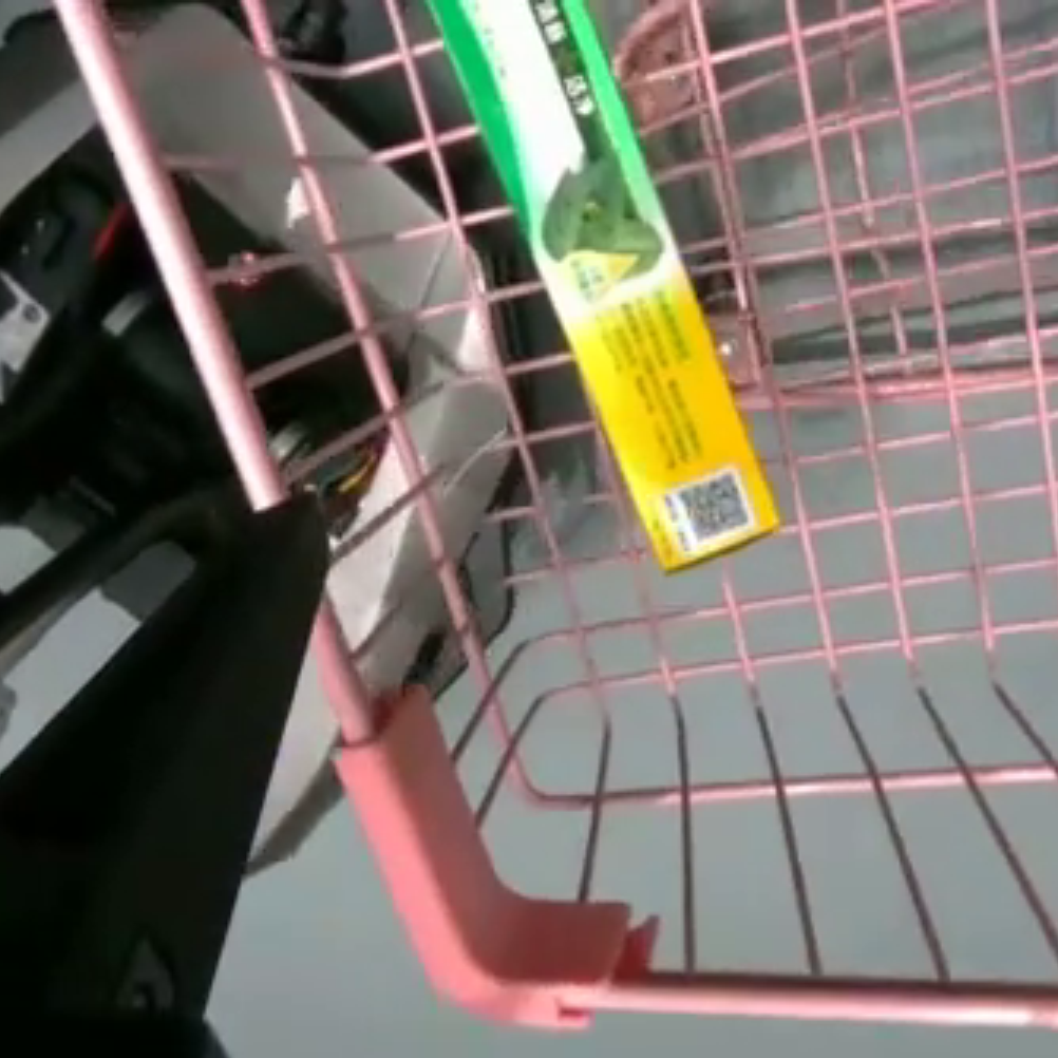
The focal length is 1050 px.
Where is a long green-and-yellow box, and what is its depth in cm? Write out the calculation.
Location: (622, 299)
Opposite edges: (546, 289), (674, 240)
Span in pixels = √((674 - 546)² + (289 - 240)²) = 137 px
Physical span ≈ 3.2 cm
Depth = focal length · physical span / span in pixels = 1050 · 3.2 / 137 = 24.5 cm
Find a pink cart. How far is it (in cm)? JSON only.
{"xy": [464, 920], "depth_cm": 24.1}
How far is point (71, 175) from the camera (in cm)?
73.2
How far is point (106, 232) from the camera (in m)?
0.749
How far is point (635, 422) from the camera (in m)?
0.260
